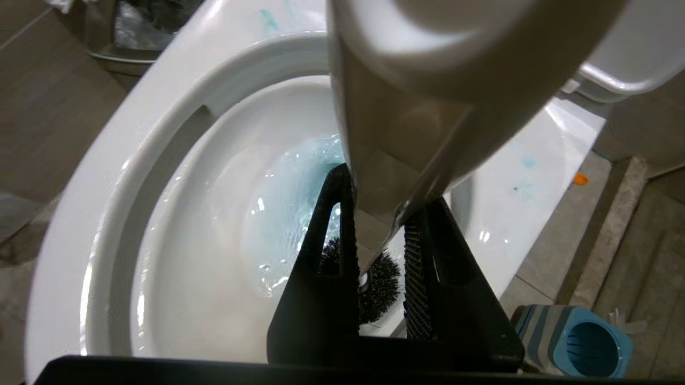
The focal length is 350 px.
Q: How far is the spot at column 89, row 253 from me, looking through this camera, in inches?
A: 10.6 inches.
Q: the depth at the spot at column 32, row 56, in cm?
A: 51.6 centimetres.
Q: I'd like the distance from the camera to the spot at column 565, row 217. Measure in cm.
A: 73.7 centimetres.
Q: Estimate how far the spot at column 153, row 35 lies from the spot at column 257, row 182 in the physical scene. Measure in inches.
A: 12.2 inches.
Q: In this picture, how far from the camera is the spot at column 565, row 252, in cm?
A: 71.4 centimetres.
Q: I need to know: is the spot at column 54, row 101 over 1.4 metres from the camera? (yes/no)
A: No.
